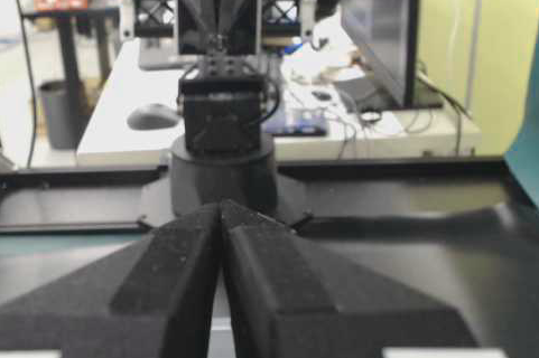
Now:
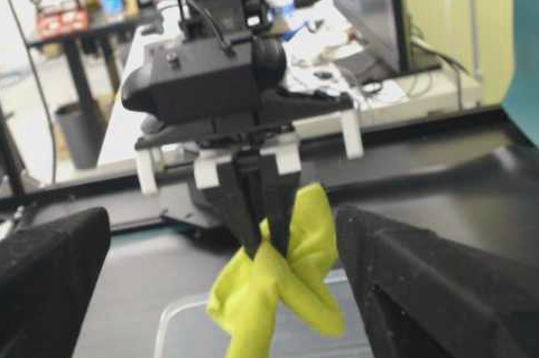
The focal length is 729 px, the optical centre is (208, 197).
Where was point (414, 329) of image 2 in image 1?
on the gripper
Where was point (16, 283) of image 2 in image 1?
on the gripper
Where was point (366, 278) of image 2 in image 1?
on the gripper
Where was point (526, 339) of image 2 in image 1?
on the gripper
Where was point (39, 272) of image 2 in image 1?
on the gripper
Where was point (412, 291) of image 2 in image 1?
on the gripper
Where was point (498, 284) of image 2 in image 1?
on the gripper
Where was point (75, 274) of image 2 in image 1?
on the gripper
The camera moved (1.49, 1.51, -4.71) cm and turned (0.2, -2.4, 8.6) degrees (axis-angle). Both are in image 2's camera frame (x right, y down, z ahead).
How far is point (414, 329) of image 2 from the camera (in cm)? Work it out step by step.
Match in image 1: it moves with the camera, so can't triangulate
Depth ≈ 12.7 cm
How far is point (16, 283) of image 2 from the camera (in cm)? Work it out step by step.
Match in image 1: it moves with the camera, so can't triangulate
Depth ≈ 11.4 cm
